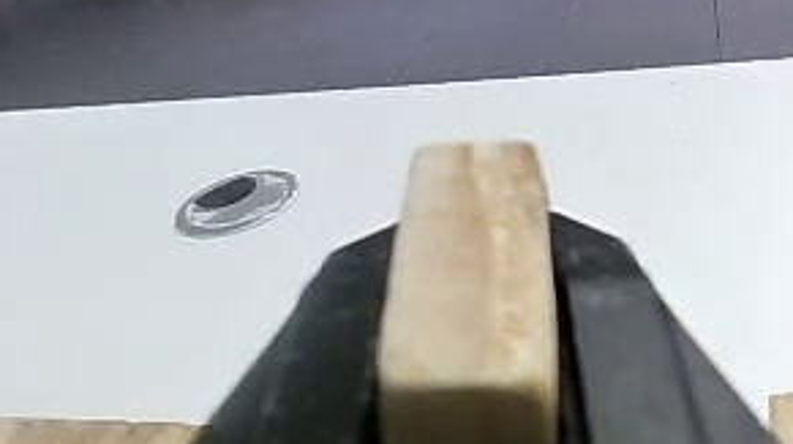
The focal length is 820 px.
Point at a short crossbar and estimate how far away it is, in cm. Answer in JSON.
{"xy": [475, 352], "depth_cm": 6.3}
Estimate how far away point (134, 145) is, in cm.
40.4
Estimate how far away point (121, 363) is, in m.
0.263
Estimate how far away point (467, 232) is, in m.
0.075
